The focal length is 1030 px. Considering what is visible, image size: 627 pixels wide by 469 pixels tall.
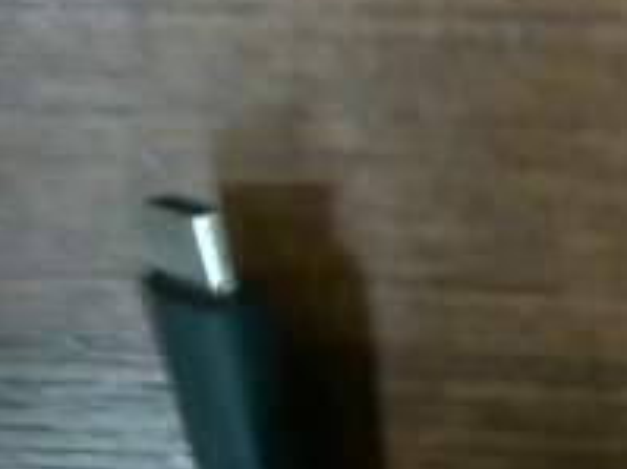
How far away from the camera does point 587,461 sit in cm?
8.9

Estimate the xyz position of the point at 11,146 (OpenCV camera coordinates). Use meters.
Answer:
(-0.025, -0.007, 0.094)

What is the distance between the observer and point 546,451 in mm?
90

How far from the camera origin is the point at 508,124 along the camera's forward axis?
0.082 meters

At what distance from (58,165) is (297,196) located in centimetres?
2.1

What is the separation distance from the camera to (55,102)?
9.2 centimetres

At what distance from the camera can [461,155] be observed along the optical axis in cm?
8.4

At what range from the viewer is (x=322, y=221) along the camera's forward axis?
0.089 metres

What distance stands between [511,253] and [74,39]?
40 millimetres

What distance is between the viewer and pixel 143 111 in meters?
0.090

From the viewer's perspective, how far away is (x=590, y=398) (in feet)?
0.287

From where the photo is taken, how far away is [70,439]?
0.102 metres

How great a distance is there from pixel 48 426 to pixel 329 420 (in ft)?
0.089

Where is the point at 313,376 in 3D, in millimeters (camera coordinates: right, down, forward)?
(0, 13, 94)

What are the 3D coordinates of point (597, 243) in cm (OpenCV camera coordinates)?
(2.4, 0.1, 8.3)
